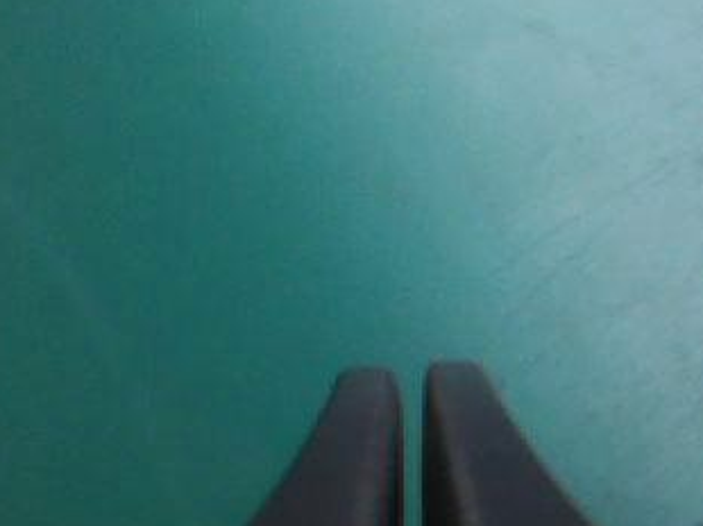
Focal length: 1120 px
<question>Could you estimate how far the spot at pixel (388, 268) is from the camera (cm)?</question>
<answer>28.2</answer>
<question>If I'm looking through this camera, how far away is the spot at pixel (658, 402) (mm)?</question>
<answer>262</answer>
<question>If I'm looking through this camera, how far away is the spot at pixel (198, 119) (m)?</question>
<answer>0.301</answer>
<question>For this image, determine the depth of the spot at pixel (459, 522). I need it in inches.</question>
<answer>3.5</answer>
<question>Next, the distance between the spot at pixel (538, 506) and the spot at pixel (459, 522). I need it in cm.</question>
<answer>0.7</answer>
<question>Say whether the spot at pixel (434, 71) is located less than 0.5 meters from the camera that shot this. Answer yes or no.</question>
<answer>Yes.</answer>
